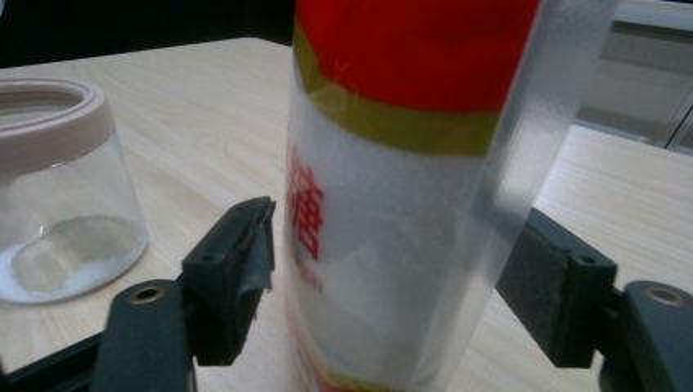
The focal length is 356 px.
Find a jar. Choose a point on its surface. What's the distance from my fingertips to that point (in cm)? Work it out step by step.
Where the fingertips would meet: pixel (373, 223), depth ≈ 11.2 cm
Jar: pixel (58, 187), depth ≈ 15.6 cm
Forward = object depth - fingertip depth = 15.6 - 11.2 = 4.4 cm
Right of the fingertips ≈ -13.6 cm
Down from the fingertips ≈ -1.3 cm
Distance = √(forward² + right² + down²) = √(4.4² + (-13.6)² + (-1.3)²) = 14.4 cm
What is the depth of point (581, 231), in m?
0.256
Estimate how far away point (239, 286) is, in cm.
7.4
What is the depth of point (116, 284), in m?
0.196
